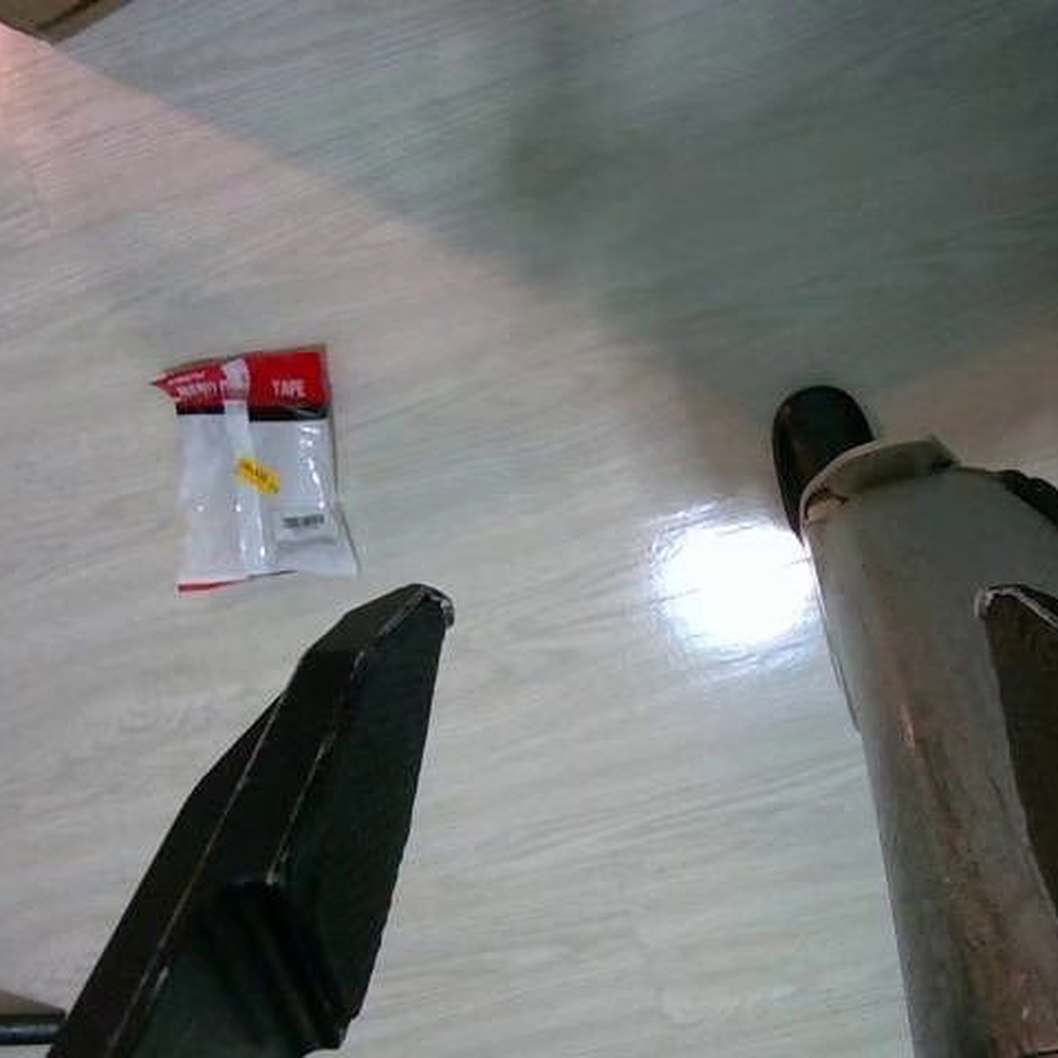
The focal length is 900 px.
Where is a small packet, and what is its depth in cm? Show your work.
Location: (261, 508)
Endpoints: (242, 356), (266, 573)
Apparent size = √((266 - 242)² + (573 - 356)²) = 218 px
Real size ≈ 15.4 cm
Distance = focal length · real size / apparent size = 900 · 15.4 / 218 = 63.6 cm
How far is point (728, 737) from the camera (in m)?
0.674
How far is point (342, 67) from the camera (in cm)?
57.0
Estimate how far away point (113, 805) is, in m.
0.714
